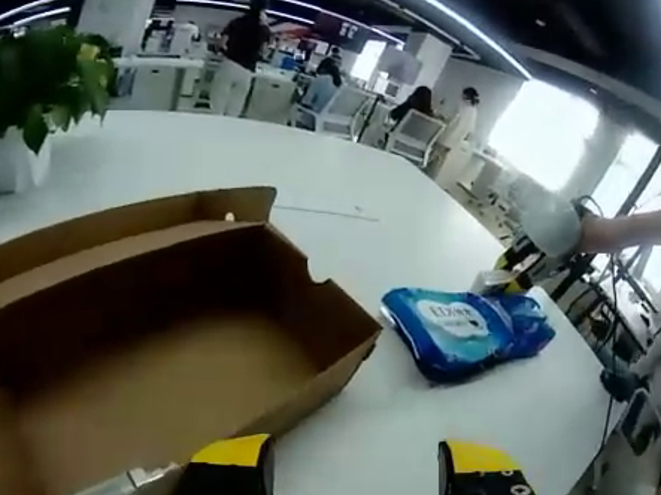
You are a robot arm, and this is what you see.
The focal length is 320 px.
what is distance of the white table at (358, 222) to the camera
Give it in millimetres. Somewhere near 570 millimetres.
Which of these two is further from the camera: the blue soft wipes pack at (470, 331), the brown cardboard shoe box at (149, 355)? the blue soft wipes pack
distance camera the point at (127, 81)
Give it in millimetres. Approximately 2812 millimetres.
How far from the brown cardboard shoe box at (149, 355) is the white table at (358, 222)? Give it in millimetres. 422 millimetres or so.
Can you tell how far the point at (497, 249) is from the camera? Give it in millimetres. It's 750 millimetres away.
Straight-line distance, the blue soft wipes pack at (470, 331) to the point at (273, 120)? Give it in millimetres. The distance is about 2867 millimetres.
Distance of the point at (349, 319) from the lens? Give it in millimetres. It's roughly 247 millimetres from the lens.
